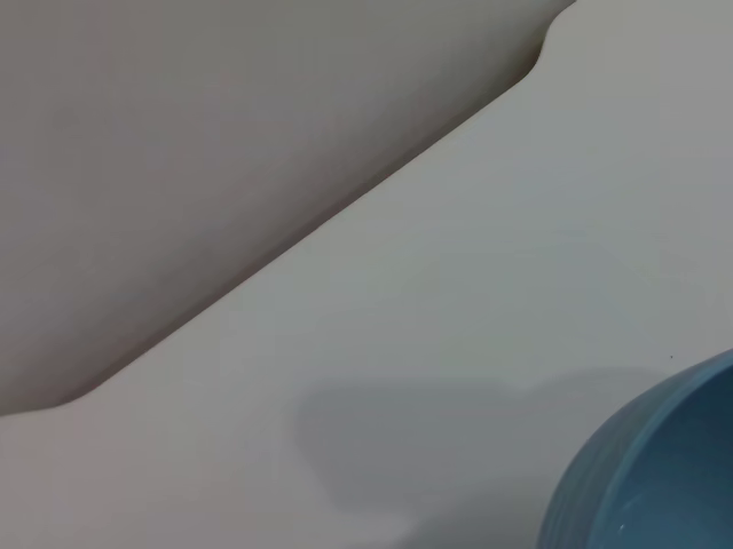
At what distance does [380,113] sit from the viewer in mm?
402

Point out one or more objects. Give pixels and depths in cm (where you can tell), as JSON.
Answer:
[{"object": "white table", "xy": [458, 297], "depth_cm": 34.4}, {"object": "blue bowl", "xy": [654, 469]}]

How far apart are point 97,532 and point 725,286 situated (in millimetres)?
304

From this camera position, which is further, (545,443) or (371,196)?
(371,196)

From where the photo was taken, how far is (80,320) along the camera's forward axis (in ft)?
1.200

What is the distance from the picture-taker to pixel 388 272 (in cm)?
35.9

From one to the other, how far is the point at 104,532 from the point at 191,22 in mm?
223

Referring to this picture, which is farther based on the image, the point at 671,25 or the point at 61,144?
the point at 671,25

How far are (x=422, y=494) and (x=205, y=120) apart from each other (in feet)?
0.640

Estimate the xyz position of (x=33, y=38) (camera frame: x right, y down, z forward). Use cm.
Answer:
(-11.8, -8.7, 25.7)

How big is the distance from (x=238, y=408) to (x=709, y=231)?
24.2 centimetres

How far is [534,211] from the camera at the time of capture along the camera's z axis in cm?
36.5

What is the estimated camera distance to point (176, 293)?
39.5 cm

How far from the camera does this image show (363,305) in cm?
35.1

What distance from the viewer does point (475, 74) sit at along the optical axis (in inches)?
17.10

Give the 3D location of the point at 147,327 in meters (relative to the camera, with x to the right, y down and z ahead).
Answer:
(-0.120, 0.028, 0.397)

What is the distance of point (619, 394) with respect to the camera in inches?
12.02
